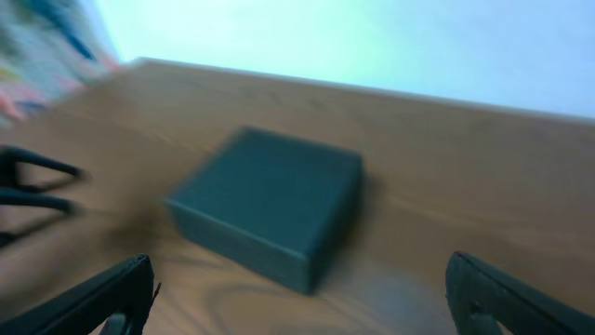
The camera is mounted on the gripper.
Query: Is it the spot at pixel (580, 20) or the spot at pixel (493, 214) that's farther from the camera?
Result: the spot at pixel (580, 20)
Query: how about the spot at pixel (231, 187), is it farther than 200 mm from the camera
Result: yes
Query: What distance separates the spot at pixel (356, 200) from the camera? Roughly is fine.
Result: about 421 mm
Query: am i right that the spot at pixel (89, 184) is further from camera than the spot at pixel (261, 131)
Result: yes
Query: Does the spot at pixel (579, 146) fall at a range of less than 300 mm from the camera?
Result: no
